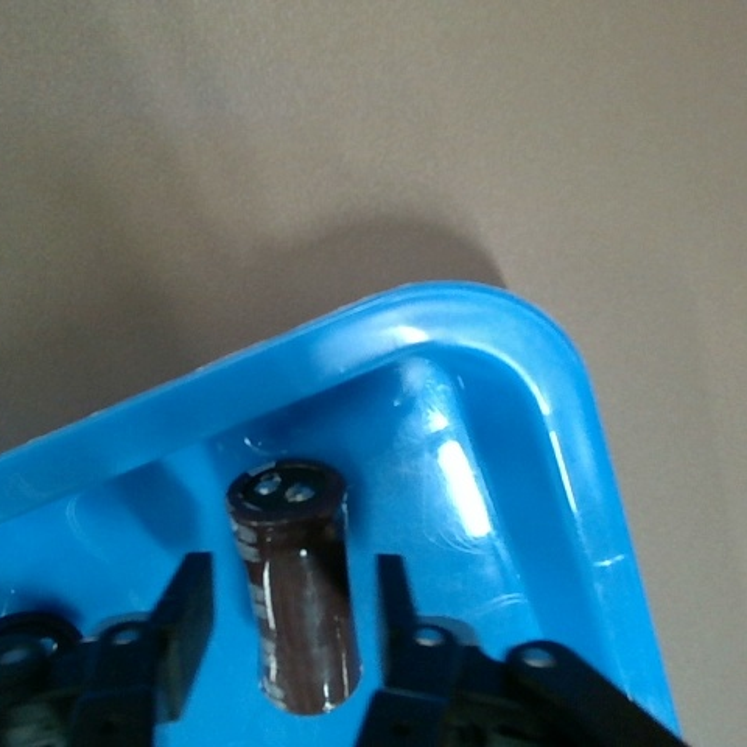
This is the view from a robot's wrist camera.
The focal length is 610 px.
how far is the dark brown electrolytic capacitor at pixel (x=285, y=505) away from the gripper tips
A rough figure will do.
4cm
